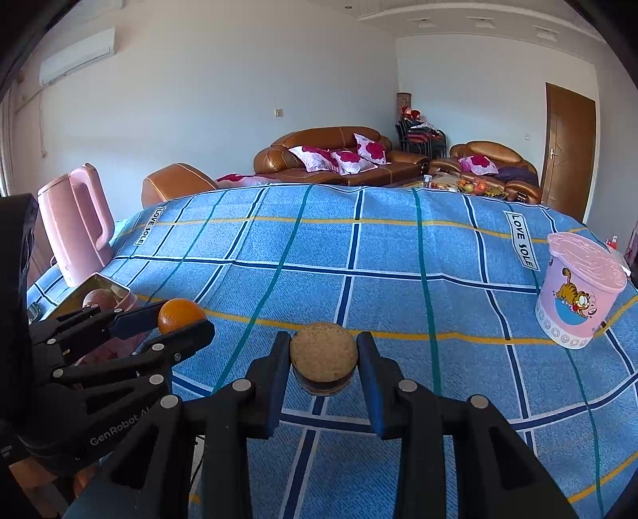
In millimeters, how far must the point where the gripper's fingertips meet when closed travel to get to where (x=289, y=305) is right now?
102

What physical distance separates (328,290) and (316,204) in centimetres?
14.1

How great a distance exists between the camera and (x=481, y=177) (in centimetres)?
224.6

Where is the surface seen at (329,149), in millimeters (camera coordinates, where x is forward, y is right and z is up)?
(2476, 81, 1394)

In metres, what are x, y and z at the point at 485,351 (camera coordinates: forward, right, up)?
(0.159, 0.131, -0.062)

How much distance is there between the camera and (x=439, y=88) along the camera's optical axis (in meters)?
2.776

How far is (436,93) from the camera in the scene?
9.376 ft

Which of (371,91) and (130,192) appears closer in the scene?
(130,192)

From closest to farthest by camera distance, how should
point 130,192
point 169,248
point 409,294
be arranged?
point 409,294 → point 169,248 → point 130,192

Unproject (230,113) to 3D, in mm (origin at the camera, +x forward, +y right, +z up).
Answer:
(1938, -915, 1607)

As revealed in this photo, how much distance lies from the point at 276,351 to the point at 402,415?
0.188 feet

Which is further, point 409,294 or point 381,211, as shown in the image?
point 381,211

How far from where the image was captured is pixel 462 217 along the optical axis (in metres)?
0.271

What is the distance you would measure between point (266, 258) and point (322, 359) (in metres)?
0.192

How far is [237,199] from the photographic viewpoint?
1.192 ft

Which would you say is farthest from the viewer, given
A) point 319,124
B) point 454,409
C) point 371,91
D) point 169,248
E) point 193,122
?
point 371,91

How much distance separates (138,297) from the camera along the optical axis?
0.833ft

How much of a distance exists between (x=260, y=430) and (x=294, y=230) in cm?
26.8

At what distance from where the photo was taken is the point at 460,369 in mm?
149

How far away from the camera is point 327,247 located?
0.285 meters

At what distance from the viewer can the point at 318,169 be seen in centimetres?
204.6

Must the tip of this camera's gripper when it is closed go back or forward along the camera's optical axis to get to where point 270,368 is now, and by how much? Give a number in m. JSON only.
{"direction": "back", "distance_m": 0.043}

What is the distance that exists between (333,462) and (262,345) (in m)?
0.110

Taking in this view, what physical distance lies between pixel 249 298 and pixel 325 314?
0.080 metres

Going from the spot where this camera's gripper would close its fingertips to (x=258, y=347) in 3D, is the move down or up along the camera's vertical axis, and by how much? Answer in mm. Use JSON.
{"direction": "down", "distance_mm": 23}

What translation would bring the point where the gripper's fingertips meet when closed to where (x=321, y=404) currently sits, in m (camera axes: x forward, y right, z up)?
(0.016, -0.002, -0.048)
